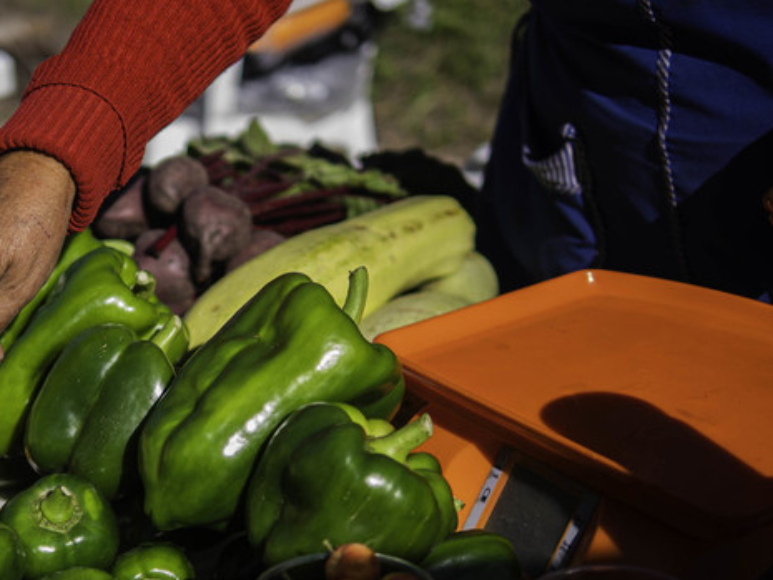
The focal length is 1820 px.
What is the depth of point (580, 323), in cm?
106.4
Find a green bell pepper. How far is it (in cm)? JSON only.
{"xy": [258, 396], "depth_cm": 99.7}
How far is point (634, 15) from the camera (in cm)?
112.3
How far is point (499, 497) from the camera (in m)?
0.989
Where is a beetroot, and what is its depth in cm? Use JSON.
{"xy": [213, 230], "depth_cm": 126.2}
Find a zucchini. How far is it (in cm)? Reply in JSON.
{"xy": [348, 248], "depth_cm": 124.3}
